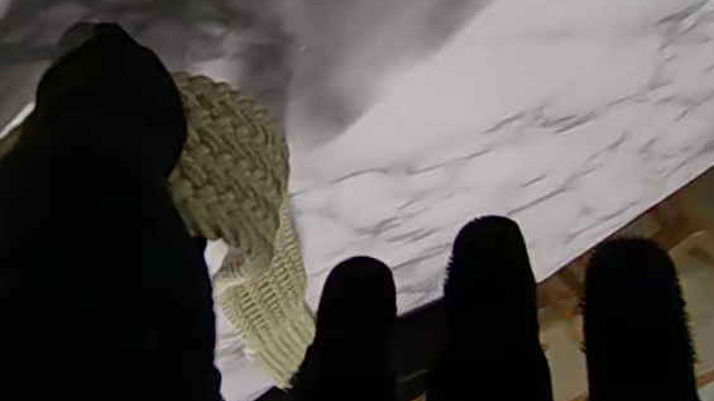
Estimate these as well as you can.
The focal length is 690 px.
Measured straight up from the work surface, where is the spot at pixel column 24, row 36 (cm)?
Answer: Its height is 0.0 cm.
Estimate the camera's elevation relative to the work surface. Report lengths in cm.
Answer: It's 9.2 cm up.
